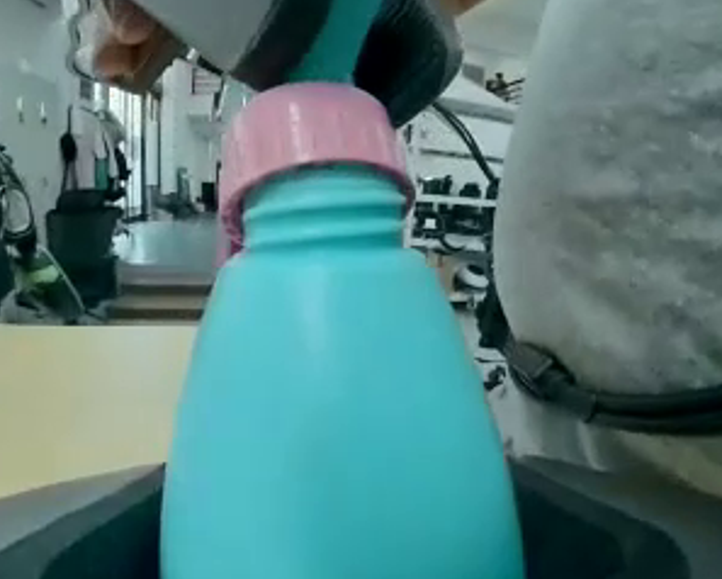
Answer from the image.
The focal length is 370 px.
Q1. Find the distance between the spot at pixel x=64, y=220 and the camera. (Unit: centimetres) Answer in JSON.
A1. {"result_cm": 199.5}

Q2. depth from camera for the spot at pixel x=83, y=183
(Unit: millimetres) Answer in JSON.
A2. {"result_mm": 2876}

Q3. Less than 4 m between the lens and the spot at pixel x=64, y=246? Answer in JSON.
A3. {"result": true}

